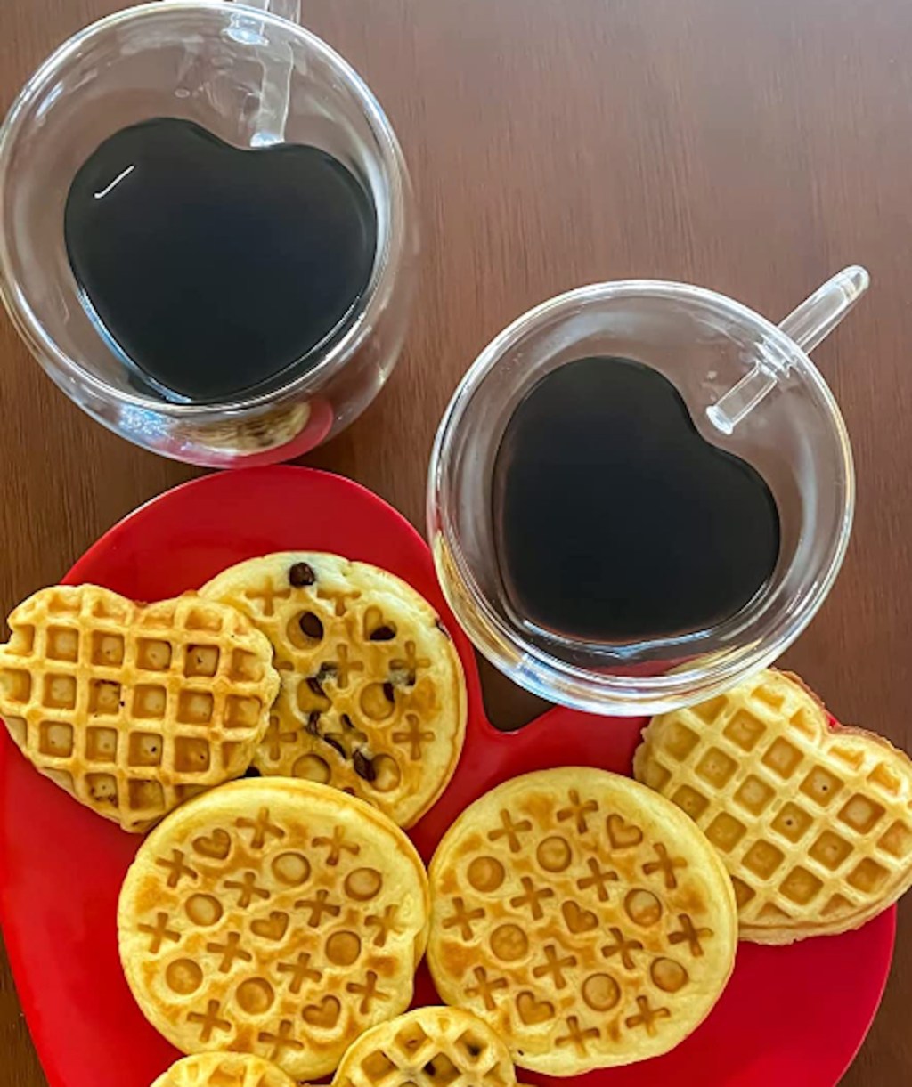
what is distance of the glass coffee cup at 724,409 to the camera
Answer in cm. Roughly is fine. 54 cm.
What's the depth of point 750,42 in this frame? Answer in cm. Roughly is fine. 57 cm.
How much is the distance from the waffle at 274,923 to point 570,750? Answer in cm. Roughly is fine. 9 cm.
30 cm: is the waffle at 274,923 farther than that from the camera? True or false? True.
